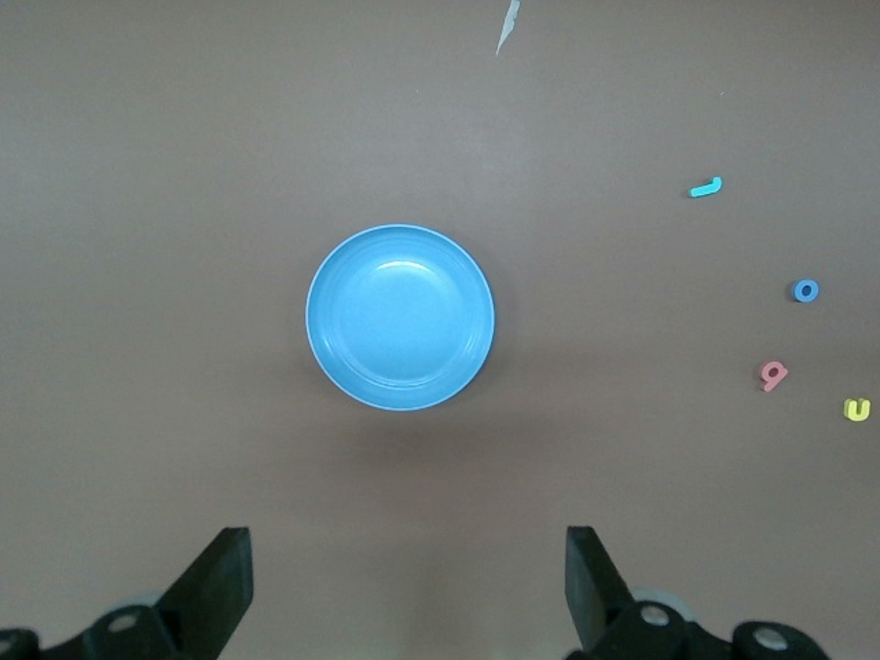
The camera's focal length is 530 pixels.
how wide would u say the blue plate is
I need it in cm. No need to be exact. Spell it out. Twenty centimetres.
